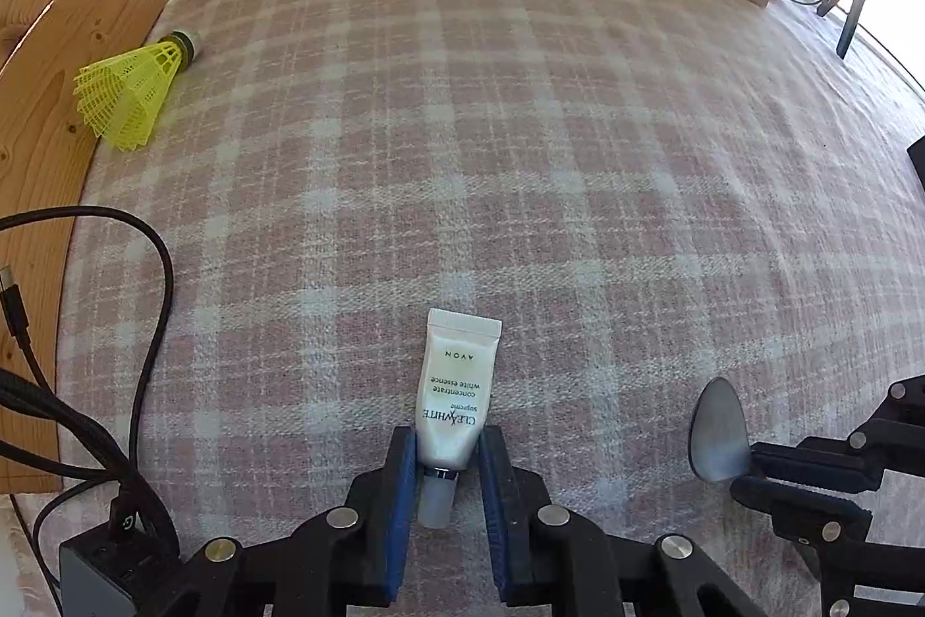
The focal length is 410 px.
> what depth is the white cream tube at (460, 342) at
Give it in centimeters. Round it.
12 cm.
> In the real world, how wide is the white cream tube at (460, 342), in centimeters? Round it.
2 cm.
